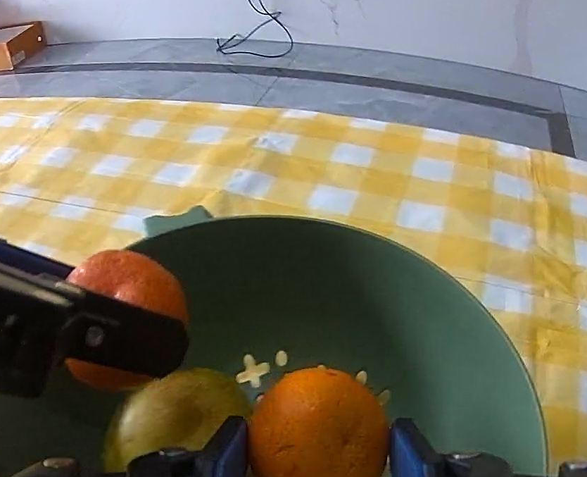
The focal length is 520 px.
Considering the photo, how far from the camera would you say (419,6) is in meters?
1.409

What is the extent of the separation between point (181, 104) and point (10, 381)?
425 millimetres

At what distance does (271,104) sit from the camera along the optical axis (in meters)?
1.312

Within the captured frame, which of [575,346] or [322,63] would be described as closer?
[575,346]

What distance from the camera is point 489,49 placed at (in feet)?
4.652

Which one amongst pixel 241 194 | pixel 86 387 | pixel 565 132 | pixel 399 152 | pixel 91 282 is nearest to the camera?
pixel 91 282

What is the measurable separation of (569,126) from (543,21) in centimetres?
34.0

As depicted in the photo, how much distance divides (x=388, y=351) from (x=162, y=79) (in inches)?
56.02

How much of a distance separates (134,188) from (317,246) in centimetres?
21.1

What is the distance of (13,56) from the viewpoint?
172.6 centimetres

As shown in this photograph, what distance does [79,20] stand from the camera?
1.746m

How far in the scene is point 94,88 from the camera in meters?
1.493

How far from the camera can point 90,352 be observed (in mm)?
113

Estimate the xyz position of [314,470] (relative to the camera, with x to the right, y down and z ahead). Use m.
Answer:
(0.005, 0.055, 0.117)

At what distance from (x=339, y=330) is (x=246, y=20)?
155.5 cm

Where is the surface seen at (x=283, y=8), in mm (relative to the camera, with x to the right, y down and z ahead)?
(-36, -719, 1536)

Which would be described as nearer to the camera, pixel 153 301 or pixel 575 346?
pixel 153 301

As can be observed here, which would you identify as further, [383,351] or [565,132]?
[565,132]

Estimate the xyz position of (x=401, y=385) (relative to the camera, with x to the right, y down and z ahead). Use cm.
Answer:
(4.8, 6.5, 22.6)

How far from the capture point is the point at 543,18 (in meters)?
1.297

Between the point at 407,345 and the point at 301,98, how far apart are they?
3.892 feet

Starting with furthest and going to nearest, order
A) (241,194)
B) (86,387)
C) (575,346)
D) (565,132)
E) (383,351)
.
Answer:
1. (565,132)
2. (241,194)
3. (575,346)
4. (383,351)
5. (86,387)

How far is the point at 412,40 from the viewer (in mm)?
1482
